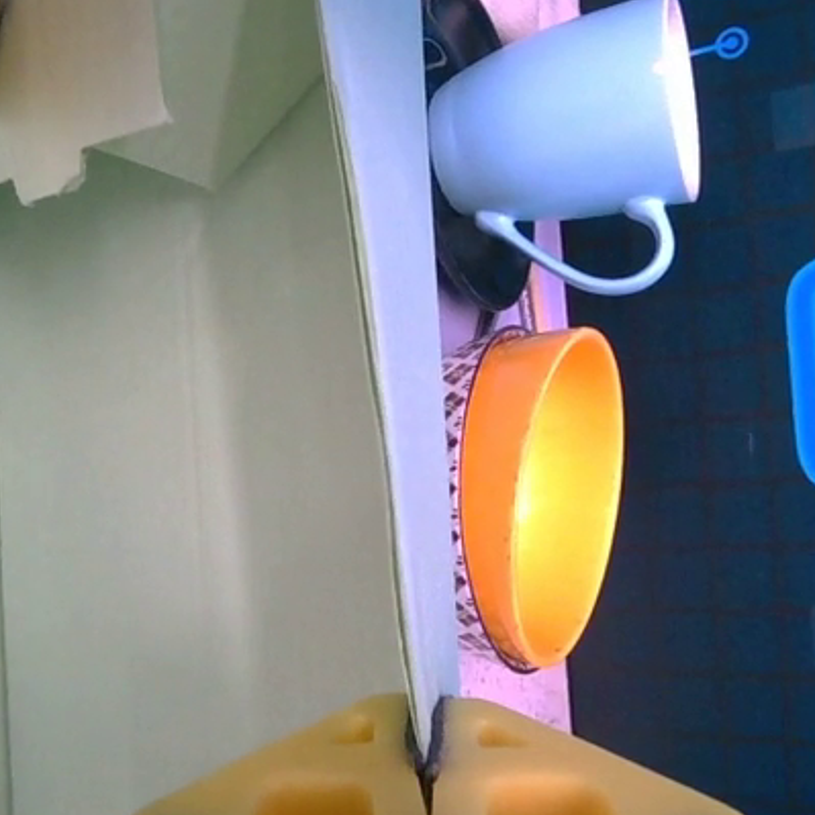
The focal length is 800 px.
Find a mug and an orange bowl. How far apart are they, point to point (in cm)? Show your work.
Mug: pixel (568, 125), depth: about 31.3 cm
Orange bowl: pixel (546, 515), depth: about 30.2 cm
Gap across the image: about 15.2 cm
Depth gap = 31.3 - 30.2 = 1.1 cm
Straight-line distance = sqrt(gap across the image^2 + depth gap^2) = sqrt(15.2^2 + 1.1^2) = 15.2 cm
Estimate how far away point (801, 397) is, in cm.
44.6
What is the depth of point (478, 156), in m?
0.337
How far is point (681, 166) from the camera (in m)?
0.307
